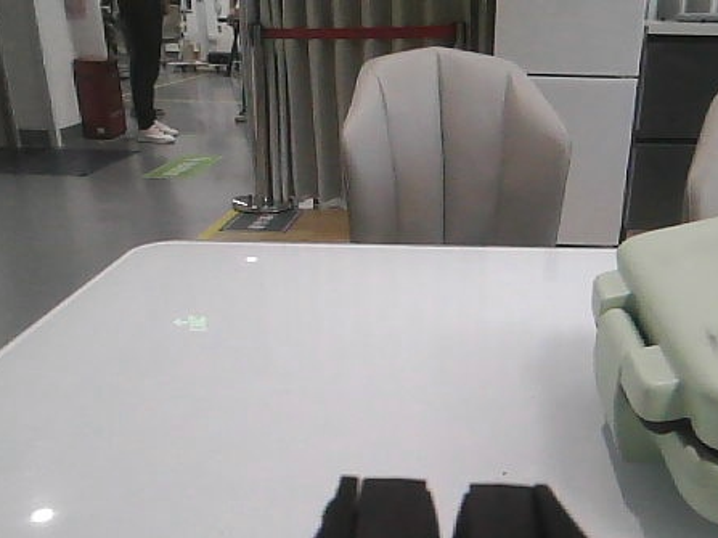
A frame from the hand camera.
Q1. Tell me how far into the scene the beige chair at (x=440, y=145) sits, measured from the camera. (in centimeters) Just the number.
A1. 173.3

